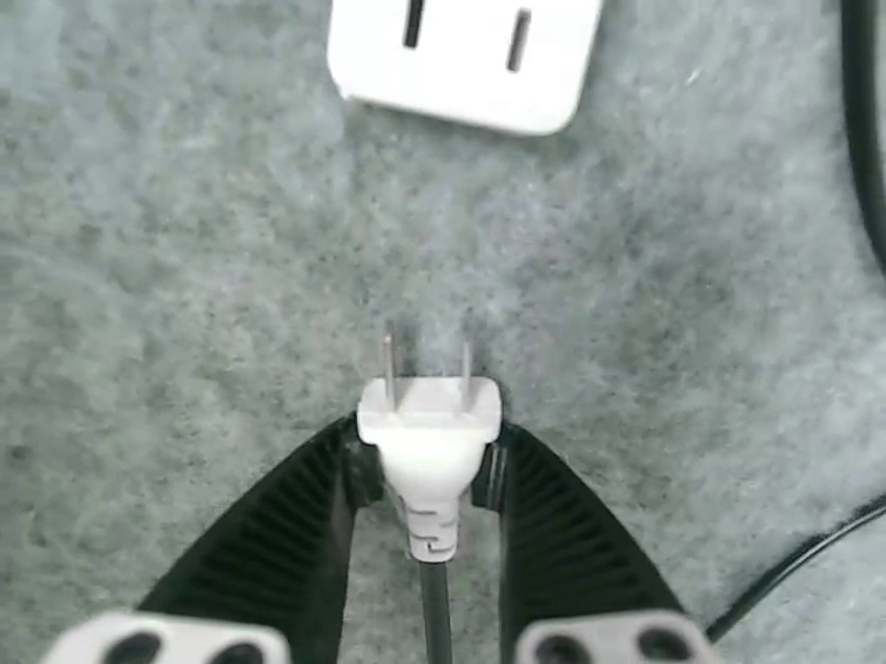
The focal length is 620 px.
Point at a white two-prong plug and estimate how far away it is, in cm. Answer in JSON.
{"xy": [425, 417], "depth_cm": 10.8}
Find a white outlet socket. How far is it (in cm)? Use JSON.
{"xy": [468, 49], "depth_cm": 7.2}
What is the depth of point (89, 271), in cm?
10.1
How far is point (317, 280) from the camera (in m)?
0.105
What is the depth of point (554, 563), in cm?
8.8
